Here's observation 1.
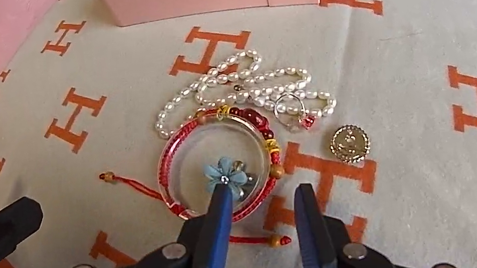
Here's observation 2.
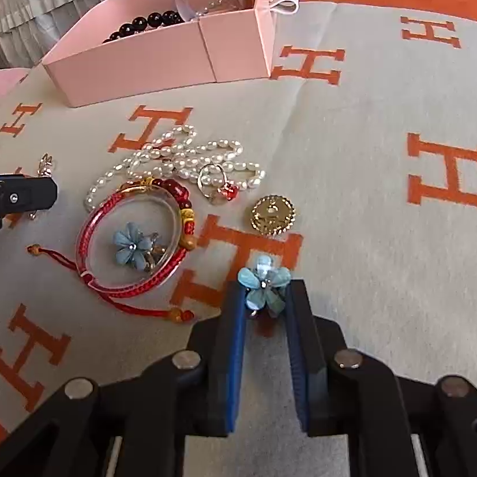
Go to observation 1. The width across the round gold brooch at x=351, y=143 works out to 0.8 inches.
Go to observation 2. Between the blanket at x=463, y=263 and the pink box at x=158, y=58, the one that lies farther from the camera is the pink box.
